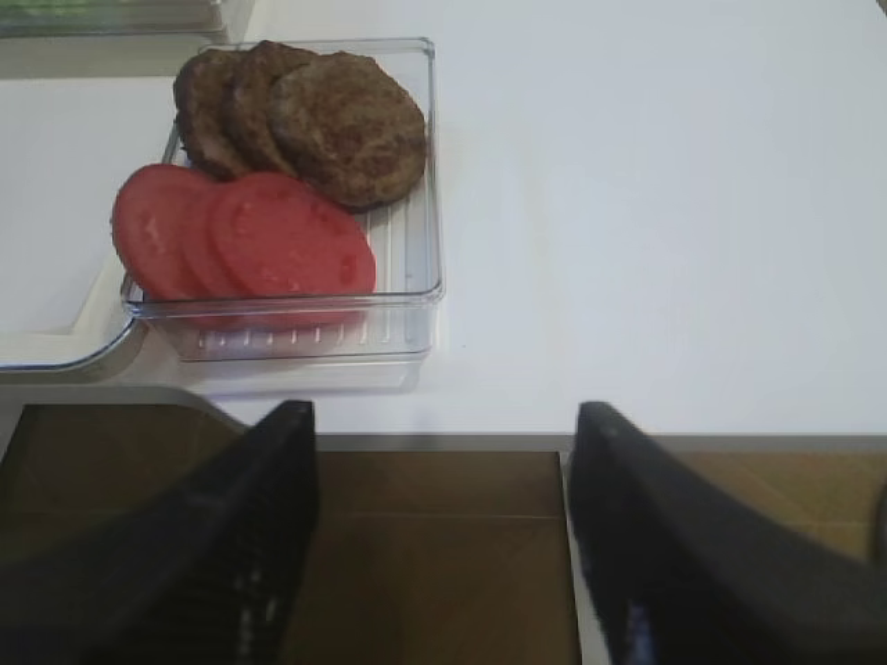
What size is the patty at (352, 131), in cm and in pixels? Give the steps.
True size ≈ 8.1 cm
Edge pixels: (304, 67), (401, 197)
Apparent size = √((401 - 304)² + (197 - 67)²) = 162 px
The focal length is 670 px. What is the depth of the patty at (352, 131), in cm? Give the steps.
Depth = focal length · true size / apparent size = 670 · 8.1 / 162 = 33.5 cm
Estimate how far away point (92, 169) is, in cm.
39.5
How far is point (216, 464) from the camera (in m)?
0.093
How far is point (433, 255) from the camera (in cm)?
35.1
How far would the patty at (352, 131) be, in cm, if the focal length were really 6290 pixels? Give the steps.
Depth = focal length · true size / apparent size = 6290 · 8.1 / 162 = 314.5 cm
